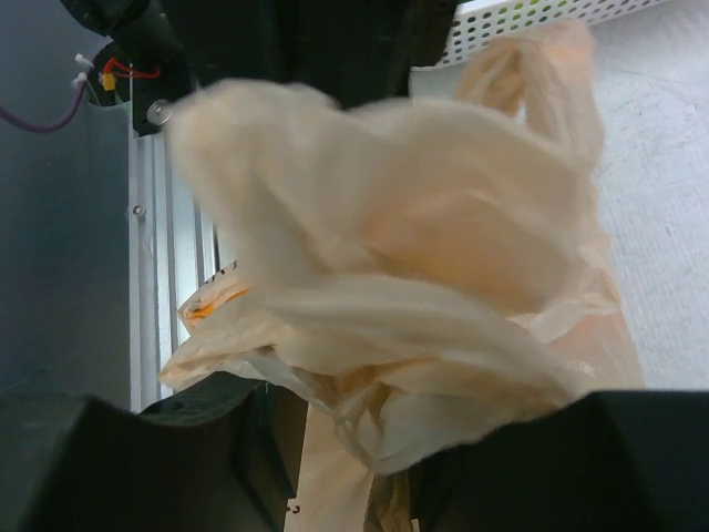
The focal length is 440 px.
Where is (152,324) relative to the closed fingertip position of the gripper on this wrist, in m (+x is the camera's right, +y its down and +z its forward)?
(-0.177, 0.035, 0.241)

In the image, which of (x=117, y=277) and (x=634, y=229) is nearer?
(x=634, y=229)

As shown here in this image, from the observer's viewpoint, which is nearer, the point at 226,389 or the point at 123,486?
the point at 123,486

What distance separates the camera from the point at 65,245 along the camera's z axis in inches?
17.13

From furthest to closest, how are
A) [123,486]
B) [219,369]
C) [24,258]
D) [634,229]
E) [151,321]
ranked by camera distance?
1. [24,258]
2. [151,321]
3. [634,229]
4. [219,369]
5. [123,486]

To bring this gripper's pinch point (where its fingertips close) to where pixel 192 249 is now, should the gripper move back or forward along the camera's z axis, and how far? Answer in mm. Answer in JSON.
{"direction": "forward", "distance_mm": 253}

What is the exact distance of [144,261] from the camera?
41.0 centimetres

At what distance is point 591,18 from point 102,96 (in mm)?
490

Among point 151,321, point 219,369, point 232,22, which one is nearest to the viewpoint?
point 232,22

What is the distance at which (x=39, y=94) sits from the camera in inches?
19.69

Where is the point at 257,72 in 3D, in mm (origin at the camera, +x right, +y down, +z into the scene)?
(-15, -31, 71)

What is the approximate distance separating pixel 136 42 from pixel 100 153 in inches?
4.70

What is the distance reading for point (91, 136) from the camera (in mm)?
467

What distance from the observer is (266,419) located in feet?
0.28

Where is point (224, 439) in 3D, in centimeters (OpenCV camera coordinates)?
(-1.8, 2.4, 6.0)

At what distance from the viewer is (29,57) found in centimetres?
52.1

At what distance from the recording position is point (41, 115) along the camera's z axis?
0.49 meters

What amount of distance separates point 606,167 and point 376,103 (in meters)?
0.34

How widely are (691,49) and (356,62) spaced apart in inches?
16.67

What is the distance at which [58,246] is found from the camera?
0.44 m

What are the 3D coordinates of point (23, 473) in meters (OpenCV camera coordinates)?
(-0.023, 0.015, 0.030)

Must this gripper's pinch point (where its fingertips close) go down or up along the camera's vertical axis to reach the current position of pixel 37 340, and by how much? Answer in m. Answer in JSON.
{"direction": "down", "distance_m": 0.054}

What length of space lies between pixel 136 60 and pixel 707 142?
526 mm

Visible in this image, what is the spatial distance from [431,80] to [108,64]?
0.33 meters

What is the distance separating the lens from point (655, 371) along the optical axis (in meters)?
0.30

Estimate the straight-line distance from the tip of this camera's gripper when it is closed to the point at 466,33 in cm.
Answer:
29.4

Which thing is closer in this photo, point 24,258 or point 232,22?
point 232,22
